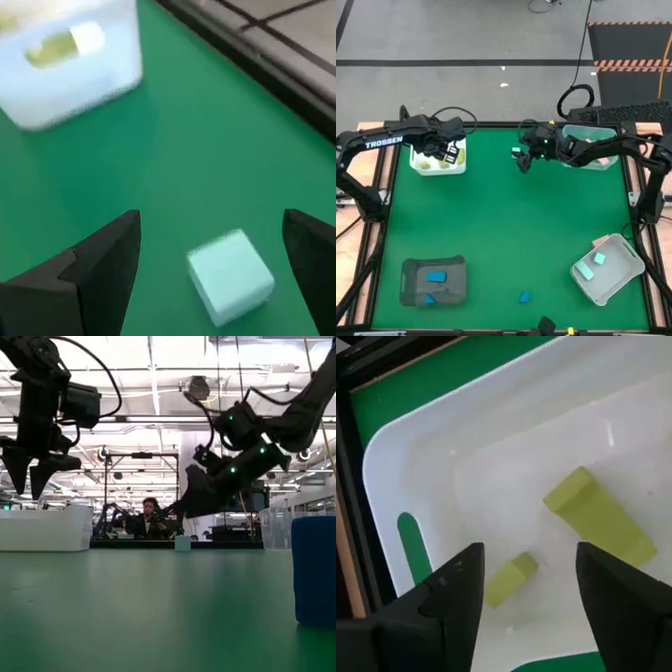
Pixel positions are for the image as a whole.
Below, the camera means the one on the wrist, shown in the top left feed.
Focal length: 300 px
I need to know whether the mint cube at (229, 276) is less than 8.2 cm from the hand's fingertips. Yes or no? yes
